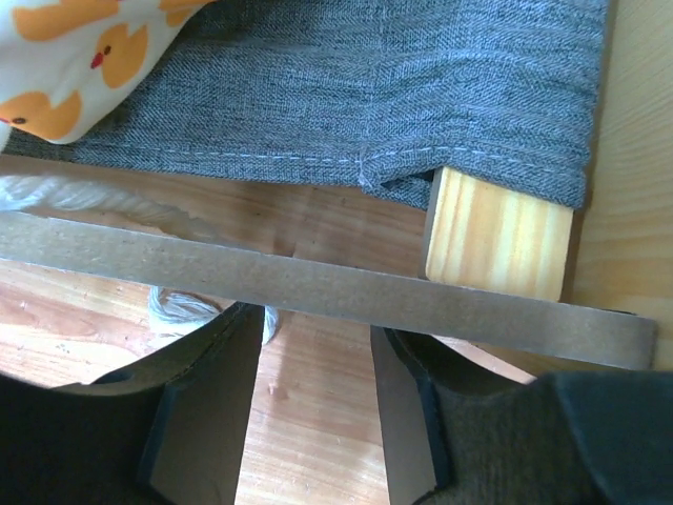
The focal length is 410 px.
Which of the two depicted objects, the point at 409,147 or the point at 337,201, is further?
the point at 337,201

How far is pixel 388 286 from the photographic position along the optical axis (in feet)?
0.23

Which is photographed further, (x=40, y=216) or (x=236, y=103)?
(x=236, y=103)

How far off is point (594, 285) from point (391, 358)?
0.05 m

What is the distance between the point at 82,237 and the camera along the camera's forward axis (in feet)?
0.24

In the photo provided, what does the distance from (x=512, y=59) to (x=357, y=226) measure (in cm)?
9.3

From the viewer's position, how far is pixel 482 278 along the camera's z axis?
90 mm

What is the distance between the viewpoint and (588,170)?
9.4 centimetres

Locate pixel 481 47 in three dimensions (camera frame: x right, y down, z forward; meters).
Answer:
(0.034, -0.046, 0.093)

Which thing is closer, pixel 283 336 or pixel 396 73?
pixel 396 73

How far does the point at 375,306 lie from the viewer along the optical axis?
71 mm

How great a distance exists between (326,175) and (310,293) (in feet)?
0.12

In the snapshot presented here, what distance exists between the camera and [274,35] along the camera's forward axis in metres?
0.11

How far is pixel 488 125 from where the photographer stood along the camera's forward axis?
91 mm

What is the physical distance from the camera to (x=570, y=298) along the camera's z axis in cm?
9.2

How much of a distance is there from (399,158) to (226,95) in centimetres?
4.7

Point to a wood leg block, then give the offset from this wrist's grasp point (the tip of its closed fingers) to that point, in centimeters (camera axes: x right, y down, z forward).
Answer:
(500,237), offset (4.3, -2.2, -5.9)

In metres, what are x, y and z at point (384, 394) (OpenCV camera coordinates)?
(0.014, 0.038, 0.109)
